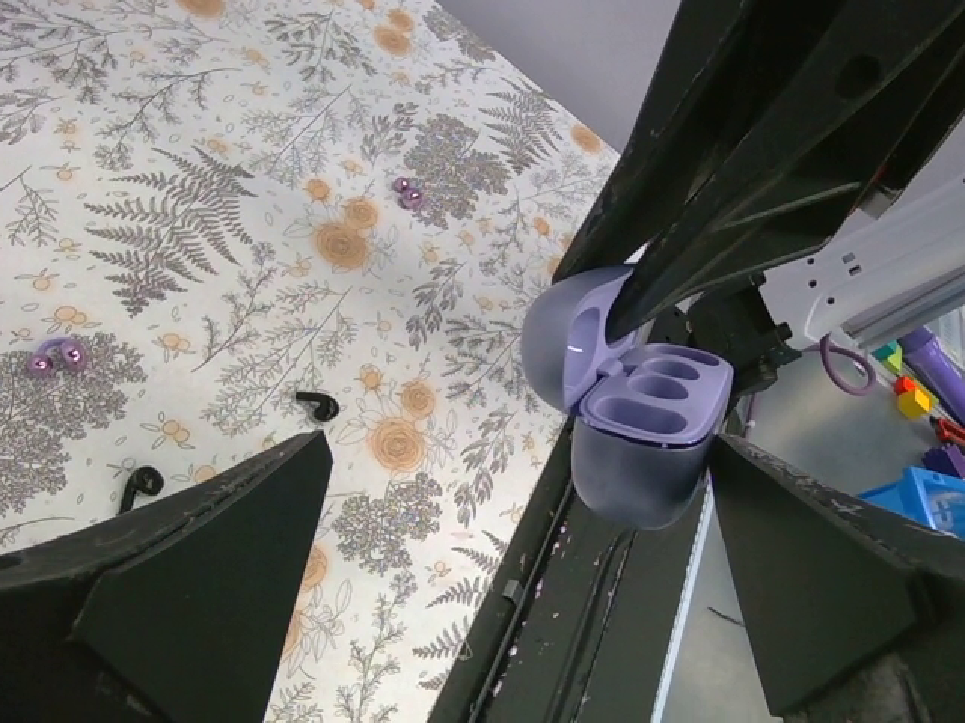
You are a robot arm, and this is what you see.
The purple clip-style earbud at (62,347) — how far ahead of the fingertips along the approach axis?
17.1 centimeters.
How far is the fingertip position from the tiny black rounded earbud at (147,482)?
31.4 centimeters.
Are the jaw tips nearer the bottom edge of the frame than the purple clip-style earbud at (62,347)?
Yes.
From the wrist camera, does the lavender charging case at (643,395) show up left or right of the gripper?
Right.
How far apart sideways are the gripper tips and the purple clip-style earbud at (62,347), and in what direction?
27.1 centimeters left.
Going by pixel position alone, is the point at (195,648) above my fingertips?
No.
